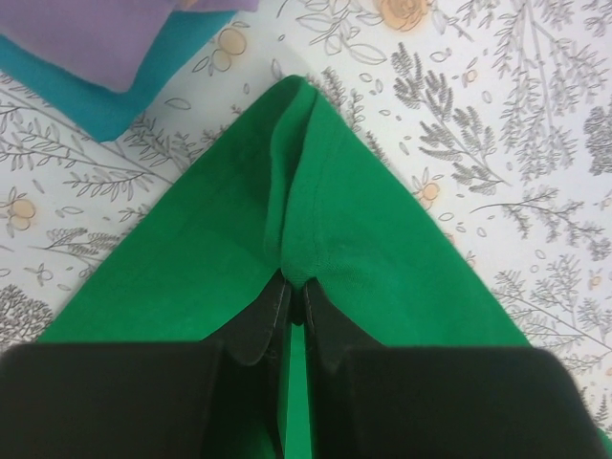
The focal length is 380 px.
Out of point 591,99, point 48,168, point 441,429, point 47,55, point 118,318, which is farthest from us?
point 591,99

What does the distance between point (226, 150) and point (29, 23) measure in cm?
9.0

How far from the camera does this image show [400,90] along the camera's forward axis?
0.201 m

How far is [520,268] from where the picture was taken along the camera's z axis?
0.861 feet

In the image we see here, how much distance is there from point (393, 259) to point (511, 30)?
0.470ft

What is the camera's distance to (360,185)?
212 millimetres

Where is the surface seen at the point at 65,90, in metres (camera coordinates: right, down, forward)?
(-0.090, -0.055, 0.143)

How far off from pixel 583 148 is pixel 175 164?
25.2 cm

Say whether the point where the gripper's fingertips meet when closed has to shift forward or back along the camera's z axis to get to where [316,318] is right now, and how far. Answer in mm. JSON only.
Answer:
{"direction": "back", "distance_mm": 56}

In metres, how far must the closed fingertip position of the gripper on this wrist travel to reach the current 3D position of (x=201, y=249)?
0.074

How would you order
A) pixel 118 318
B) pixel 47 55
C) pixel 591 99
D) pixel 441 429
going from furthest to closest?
pixel 591 99
pixel 118 318
pixel 47 55
pixel 441 429

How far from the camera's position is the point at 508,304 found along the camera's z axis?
0.272m

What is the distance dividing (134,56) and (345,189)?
0.122 m

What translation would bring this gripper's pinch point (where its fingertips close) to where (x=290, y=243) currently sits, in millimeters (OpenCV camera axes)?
(-3, -12, 51)

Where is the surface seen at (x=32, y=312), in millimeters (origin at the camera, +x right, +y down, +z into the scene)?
(-144, 43, 201)

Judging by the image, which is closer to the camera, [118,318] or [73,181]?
[73,181]

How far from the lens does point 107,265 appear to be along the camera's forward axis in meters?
0.198

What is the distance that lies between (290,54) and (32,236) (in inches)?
6.24

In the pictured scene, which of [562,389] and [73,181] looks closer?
[562,389]

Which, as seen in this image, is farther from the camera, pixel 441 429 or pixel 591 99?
pixel 591 99

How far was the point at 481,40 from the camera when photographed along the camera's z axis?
20.1 cm

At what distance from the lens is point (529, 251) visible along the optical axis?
25.9cm

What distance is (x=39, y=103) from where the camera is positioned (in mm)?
169

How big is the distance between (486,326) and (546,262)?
0.063 m

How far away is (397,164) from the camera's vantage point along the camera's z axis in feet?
0.707

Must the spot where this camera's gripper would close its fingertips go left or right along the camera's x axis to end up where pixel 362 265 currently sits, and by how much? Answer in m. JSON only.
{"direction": "right", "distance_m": 0.041}

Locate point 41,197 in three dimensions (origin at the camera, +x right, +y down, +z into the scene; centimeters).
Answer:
(-12.6, -1.7, 18.2)
